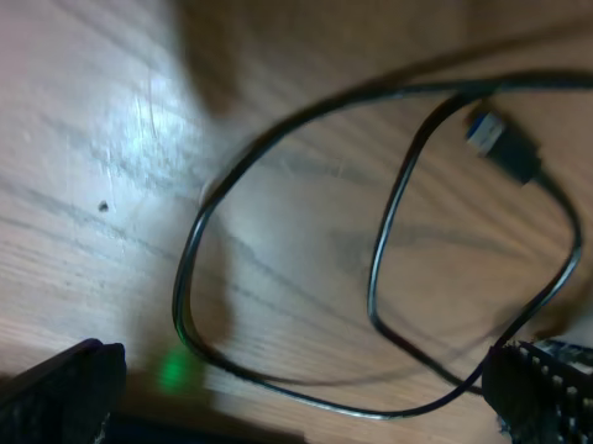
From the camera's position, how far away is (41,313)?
200 millimetres

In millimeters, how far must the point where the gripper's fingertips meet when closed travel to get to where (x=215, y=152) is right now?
97

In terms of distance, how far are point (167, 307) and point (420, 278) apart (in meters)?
0.131

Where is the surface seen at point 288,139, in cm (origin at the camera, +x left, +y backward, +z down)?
(0.3, -16.1, -3.3)

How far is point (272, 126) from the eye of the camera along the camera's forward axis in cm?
15.7

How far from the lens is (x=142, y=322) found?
209 millimetres

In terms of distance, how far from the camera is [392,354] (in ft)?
0.792

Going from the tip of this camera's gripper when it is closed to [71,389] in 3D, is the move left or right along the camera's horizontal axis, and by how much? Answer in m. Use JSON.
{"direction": "left", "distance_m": 0.047}

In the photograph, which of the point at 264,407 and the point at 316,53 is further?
the point at 264,407

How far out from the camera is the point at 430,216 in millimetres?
188

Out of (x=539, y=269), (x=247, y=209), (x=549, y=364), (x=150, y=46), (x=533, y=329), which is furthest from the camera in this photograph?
(x=533, y=329)

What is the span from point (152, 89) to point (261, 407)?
0.204 meters

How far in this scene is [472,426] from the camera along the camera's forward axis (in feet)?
0.971

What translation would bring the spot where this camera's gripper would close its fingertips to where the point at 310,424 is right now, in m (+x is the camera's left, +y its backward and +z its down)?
(-0.008, -0.180, 0.106)

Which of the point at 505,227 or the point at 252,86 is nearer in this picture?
the point at 252,86

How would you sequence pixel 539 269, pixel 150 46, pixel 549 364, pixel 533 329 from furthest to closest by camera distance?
pixel 533 329, pixel 539 269, pixel 150 46, pixel 549 364

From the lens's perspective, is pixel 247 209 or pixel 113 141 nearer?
pixel 113 141

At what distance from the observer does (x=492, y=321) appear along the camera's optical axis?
0.233 m

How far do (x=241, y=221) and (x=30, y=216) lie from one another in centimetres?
8.8

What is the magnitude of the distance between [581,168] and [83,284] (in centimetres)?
23.9

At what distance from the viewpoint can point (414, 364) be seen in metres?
0.249

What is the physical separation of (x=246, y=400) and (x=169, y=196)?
0.150 metres

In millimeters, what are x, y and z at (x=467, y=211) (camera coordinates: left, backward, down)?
(-81, -188, -5)

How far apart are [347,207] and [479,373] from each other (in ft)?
0.529

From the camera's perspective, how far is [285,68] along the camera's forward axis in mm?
146

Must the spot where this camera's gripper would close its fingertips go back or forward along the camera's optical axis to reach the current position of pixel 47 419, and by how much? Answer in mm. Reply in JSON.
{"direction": "back", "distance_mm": 20}

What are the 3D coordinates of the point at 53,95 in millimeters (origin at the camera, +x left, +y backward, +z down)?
(87, -144, -45)
